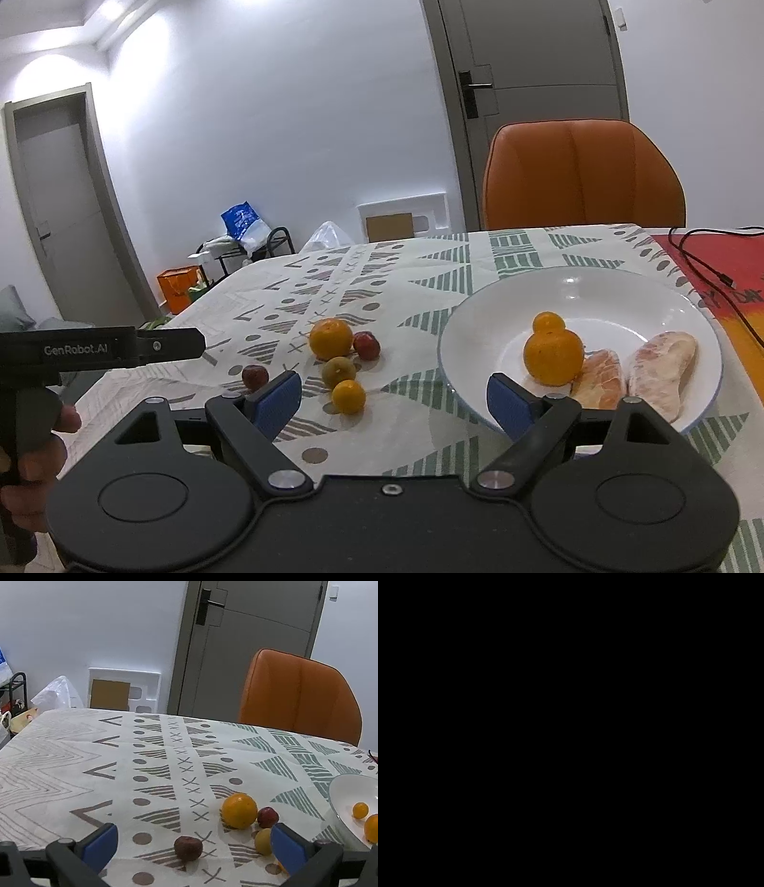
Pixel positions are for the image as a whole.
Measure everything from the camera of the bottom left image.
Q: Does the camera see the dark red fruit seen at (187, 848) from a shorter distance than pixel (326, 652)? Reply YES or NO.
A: YES
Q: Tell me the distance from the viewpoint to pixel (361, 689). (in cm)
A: 120.0 centimetres
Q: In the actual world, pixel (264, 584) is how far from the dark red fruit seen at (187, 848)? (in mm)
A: 1751 millimetres
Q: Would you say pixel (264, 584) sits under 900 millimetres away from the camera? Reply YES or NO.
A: NO
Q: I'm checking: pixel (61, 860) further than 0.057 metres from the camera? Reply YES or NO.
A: YES
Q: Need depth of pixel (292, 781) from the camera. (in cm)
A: 38.8 centimetres
